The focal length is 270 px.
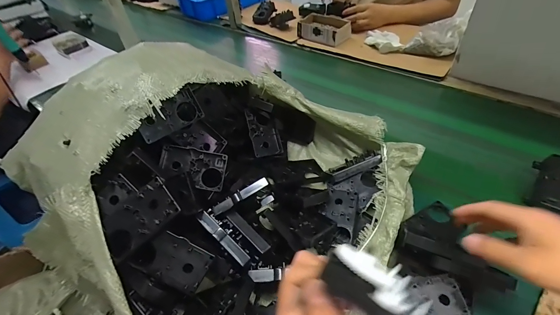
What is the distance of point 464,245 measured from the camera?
1.033 feet

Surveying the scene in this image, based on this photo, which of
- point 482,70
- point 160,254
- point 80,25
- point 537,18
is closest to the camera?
point 160,254

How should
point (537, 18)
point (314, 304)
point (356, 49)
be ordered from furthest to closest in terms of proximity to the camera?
point (356, 49) → point (537, 18) → point (314, 304)

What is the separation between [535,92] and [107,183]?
3.502 feet

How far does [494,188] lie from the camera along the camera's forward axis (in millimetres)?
620

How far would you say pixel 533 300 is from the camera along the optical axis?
0.371m

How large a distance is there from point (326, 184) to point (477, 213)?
0.843 feet

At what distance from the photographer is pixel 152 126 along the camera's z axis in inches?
16.83

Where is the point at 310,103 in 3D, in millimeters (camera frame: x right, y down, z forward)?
(58, -103, 521)

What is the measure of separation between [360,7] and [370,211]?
0.950 metres

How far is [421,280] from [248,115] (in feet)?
1.344

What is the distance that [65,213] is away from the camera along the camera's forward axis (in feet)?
1.116

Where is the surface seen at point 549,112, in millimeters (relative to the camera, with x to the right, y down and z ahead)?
(627, -105, 640)

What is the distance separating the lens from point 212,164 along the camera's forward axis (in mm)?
463

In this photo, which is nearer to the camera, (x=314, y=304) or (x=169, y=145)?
(x=314, y=304)

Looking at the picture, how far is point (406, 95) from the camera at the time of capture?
3.016ft

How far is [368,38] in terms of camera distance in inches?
39.82

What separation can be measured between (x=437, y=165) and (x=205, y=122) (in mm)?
588

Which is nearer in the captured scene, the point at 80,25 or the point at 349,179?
the point at 349,179

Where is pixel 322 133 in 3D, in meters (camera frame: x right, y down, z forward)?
(0.090, -0.051, 0.591)

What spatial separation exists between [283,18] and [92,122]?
985 mm

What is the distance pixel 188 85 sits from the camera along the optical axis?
1.504ft
